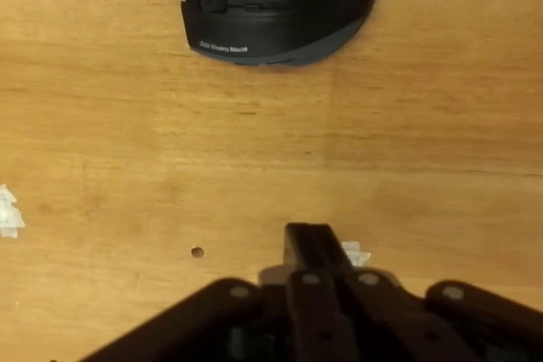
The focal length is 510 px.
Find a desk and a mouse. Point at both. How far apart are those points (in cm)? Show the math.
Desk: pixel (426, 128), depth ≈ 31.5 cm
Mouse: pixel (278, 7), depth ≈ 25.6 cm
Offset across the image ≈ 11.2 cm
Depth offset = 31.5 - 25.6 = 5.9 cm
Distance = √(offset across the image² + depth offset²) = √(11.2² + 5.9²) = 12.7 cm
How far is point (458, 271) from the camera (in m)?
0.361
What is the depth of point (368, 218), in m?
0.347
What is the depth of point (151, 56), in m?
0.308
